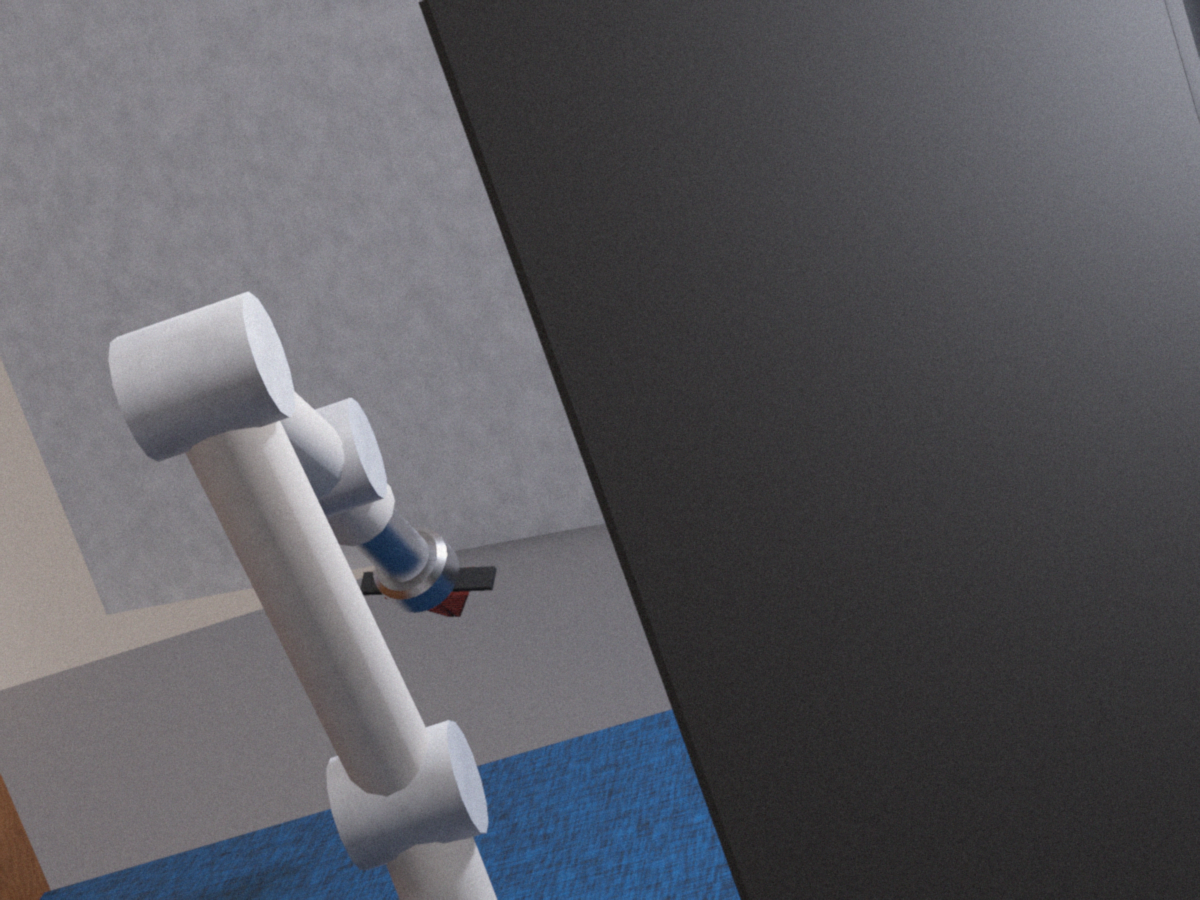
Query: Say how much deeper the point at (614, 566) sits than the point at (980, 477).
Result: It's 4.42 metres deeper.
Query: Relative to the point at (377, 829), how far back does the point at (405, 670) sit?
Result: That's about 3.61 metres.
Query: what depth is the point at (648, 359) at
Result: Roughly 0.86 metres.
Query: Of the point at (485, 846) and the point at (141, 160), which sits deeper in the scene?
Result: The point at (141, 160), it's more distant.
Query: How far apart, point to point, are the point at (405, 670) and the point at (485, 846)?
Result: Estimated: 3.30 metres.
